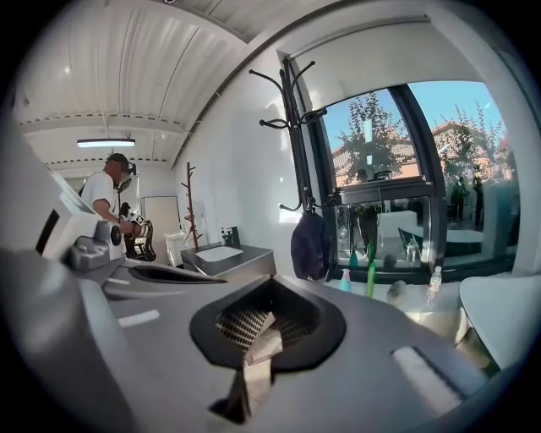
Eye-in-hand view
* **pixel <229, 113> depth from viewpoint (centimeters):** 114.8
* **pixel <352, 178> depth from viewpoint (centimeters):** 78.9
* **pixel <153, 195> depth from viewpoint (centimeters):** 246.6
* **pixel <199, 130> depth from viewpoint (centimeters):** 172.8
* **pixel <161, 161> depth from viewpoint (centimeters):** 269.4
